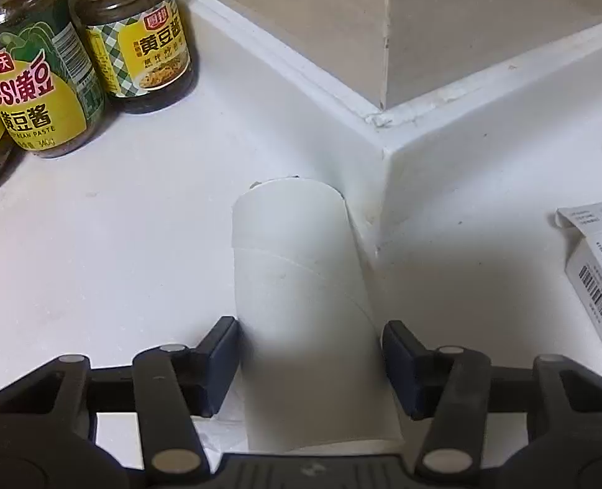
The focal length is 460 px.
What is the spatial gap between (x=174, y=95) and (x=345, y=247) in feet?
0.593

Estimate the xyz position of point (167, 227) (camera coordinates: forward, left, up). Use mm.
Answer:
(219, 65, 8)

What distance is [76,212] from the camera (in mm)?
231

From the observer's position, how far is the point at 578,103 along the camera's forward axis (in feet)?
0.764

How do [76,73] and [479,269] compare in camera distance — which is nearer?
[479,269]

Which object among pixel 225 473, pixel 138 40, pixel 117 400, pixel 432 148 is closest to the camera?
pixel 225 473

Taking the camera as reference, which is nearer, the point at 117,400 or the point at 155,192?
the point at 117,400

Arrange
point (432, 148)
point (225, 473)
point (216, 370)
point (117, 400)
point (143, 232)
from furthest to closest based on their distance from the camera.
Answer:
point (143, 232)
point (432, 148)
point (216, 370)
point (117, 400)
point (225, 473)

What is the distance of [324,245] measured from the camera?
16.1 centimetres

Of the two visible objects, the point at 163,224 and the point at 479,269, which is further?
the point at 163,224

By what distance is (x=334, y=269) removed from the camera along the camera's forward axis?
0.154 m

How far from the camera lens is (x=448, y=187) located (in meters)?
0.200

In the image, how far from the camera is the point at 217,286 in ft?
0.643

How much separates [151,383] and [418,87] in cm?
14.2

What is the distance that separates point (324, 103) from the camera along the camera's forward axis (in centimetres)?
18.4

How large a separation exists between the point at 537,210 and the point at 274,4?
162mm

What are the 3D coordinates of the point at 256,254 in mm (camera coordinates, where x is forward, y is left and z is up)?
(161, 16, -3)

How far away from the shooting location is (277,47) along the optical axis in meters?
0.209

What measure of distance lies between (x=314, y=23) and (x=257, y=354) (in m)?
0.132

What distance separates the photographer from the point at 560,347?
0.535ft

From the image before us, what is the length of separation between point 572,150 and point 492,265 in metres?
0.105

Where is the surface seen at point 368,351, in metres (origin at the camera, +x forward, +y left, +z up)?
(0.135, -0.020, -0.032)
